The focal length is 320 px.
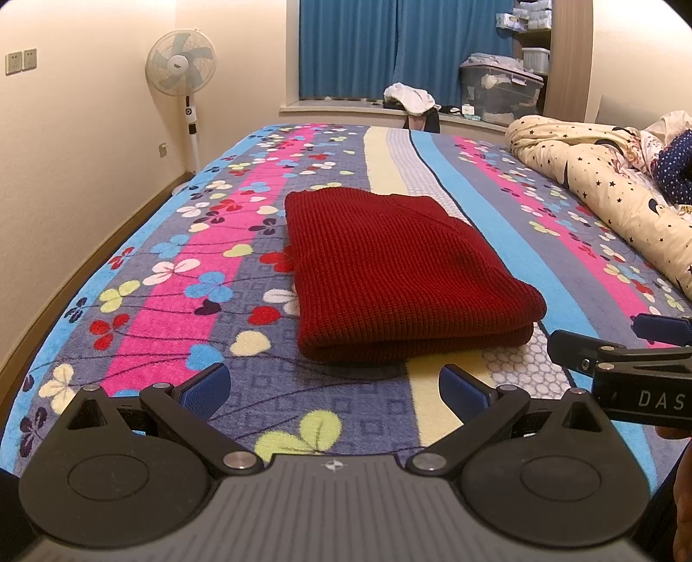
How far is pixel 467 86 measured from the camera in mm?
1994

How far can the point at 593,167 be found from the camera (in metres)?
0.750

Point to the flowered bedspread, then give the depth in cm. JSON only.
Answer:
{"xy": [172, 276], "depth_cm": 40.1}

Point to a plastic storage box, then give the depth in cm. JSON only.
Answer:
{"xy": [497, 87], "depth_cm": 169.2}

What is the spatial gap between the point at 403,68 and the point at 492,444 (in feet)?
9.033

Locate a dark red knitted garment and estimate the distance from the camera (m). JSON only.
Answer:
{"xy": [402, 272], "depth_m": 0.306}

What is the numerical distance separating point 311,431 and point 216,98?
7.008 feet

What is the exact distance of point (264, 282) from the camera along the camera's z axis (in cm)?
40.3

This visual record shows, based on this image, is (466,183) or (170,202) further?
(466,183)

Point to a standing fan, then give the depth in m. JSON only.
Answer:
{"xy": [181, 69], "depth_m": 1.349}

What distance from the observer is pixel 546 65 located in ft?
5.078

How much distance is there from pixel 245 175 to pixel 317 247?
0.544 meters

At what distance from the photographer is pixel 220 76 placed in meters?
1.635

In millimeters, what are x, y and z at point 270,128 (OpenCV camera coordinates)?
(-311, -748, 1346)

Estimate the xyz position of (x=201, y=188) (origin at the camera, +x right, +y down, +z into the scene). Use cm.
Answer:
(-32.5, -24.4, 70.2)

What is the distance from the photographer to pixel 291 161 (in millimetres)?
887

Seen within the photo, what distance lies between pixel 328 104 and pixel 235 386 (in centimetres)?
226.3

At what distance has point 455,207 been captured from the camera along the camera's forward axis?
65.1cm

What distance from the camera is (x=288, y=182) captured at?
28.74 inches

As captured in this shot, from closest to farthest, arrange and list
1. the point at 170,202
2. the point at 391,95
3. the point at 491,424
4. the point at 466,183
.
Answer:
the point at 491,424 < the point at 170,202 < the point at 466,183 < the point at 391,95

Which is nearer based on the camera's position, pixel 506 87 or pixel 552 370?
pixel 552 370

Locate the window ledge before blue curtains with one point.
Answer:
(368, 43)
